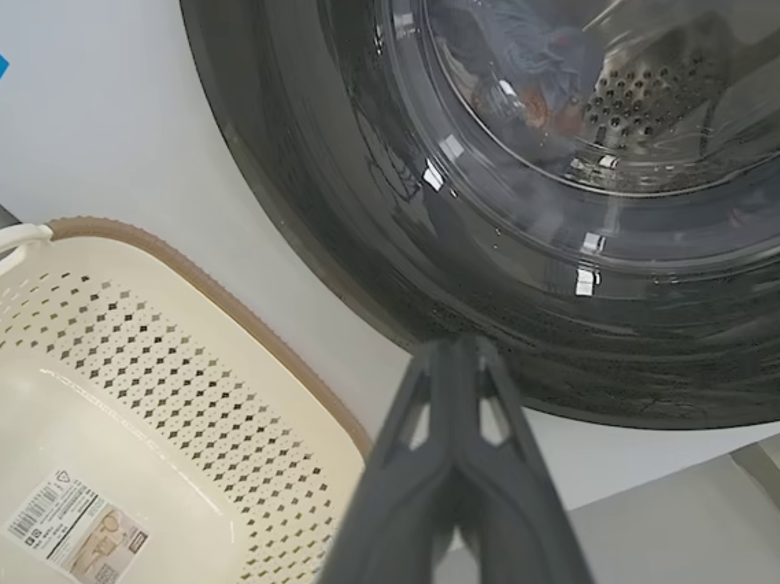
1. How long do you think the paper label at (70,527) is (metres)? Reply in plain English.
Best guess, 0.074 meters.
